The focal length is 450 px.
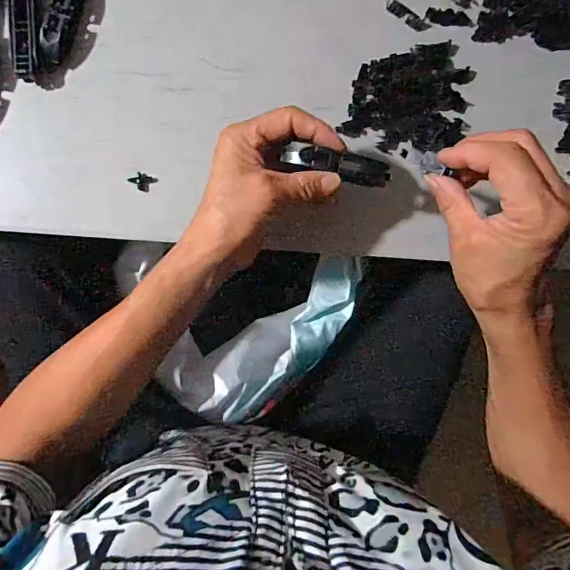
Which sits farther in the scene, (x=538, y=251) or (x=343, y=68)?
(x=343, y=68)

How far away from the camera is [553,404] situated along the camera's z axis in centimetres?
32.8

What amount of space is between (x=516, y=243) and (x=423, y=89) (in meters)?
0.172

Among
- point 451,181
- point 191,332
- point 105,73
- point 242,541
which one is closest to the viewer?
point 242,541

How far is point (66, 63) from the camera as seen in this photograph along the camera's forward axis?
335mm

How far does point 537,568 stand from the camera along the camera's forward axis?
33.1 centimetres

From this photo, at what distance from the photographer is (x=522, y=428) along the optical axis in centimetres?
34.3

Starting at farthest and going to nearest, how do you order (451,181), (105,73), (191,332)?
(191,332) → (105,73) → (451,181)

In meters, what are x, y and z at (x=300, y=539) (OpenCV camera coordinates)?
(0.007, 0.125, 0.247)

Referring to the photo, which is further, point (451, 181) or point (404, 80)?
point (404, 80)

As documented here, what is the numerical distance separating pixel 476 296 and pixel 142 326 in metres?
0.214

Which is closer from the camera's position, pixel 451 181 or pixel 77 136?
pixel 451 181

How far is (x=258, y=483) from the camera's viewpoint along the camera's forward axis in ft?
0.864

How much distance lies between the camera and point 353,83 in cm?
35.9

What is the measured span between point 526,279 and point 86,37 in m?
0.366

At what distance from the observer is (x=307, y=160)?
0.298 metres

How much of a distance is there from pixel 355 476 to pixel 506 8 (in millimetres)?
384

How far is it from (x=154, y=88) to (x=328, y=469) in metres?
0.319

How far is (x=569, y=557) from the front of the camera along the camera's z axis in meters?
0.327

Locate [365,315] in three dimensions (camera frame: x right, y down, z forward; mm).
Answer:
(94, 31, 543)

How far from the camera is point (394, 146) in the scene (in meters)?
0.366

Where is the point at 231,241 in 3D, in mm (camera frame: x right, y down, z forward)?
(-34, -29, 278)

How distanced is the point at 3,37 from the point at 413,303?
18.31 inches
